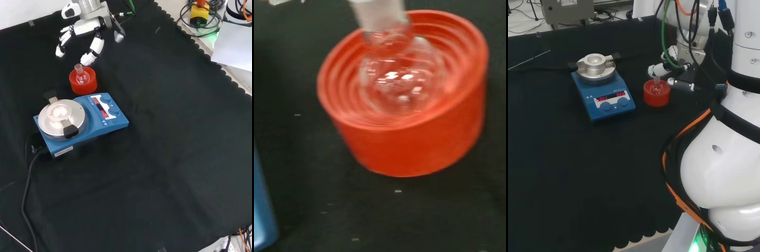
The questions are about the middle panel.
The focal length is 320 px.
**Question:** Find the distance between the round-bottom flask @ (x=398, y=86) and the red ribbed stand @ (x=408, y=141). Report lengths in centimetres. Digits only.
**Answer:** 3

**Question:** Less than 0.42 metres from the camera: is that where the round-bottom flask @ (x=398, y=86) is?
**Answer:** Yes

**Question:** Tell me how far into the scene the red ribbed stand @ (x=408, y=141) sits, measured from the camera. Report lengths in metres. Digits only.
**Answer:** 0.16

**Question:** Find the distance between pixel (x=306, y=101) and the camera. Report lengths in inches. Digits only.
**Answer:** 10

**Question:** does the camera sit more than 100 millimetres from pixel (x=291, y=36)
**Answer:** Yes

